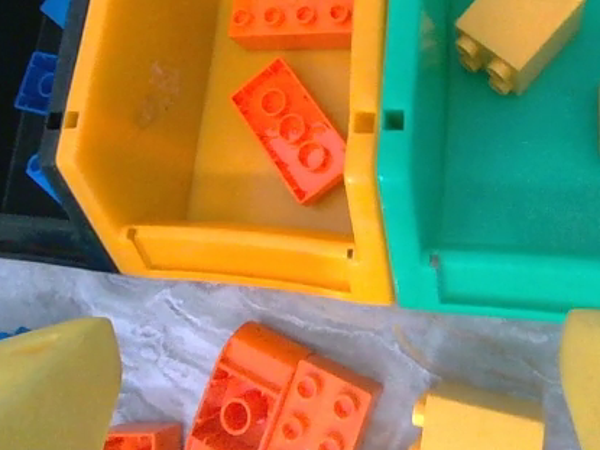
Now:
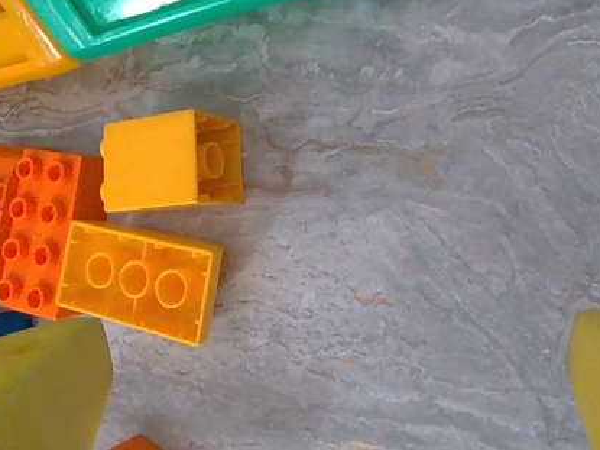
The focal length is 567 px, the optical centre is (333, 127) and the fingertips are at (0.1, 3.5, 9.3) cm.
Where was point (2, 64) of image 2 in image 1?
[314, 282]
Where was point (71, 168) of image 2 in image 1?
[359, 406]
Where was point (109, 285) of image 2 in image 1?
out of view
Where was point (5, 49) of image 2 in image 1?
[326, 273]
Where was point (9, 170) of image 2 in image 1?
[284, 379]
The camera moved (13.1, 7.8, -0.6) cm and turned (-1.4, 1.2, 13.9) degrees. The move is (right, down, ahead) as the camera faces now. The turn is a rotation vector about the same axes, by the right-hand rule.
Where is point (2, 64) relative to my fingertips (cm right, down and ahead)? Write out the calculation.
Same point in image 1: (314, 282)
Lens distortion: small
With the camera's turn undone = (314, 282) rotated by (1.4, -1.2, -13.9) degrees = (338, 269)
Parallax in x = 338 - 2 = 336 px
Pixels from centre = 338 - 333 = 5 px
Depth = (focal length * move right - pixels from centre * move ahead) / parallax = (567 * 13.1 - 5 * (-0.6)) / 336 = (7427.7 - (-3)) / 336 = 7430.7 / 336 = 22.1 cm
Right of the camera ≈ -13.1 cm
Down from the camera ≈ -2.5 cm
From the fingertips = (right, down, depth) - fingertips = (-13.1, -2.5, 22.1) - (0.1, 3.5, 9.3) = (-13.2, -6.0, 12.8) cm
Between the fingers? no
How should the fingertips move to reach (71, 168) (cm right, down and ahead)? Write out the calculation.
Same point in image 1: (359, 406)
Lens distortion: small
With the camera's turn undone = (359, 406) rotated by (1.4, -1.2, -13.9) degrees = (411, 376)
Parallax in x = 411 - 71 = 340 px
Pixels from centre = 411 - 333 = 78 px
Depth = (focal length * move right - pixels from centre * move ahead) / parallax = (567 * 13.1 - 78 * (-0.6)) / 340 = (7427.7 - (-46.8)) / 340 = 7474.5 / 340 = 22.0 cm
Right of the camera = (x - centre x) * depth / focal length = (71 - 333) * 22.0 / 567 = -10.2 cm
Down from the camera = (y - centre y) * depth / focal length = (168 - 127) * 22.0 / 567 = 1.6 cm
From the fingertips = (right, down, depth) - fingertips = (-10.2, 1.6, 22.0) - (0.1, 3.5, 9.3) = (-10.3, -1.9, 12.7) cm
Between the fingers? no
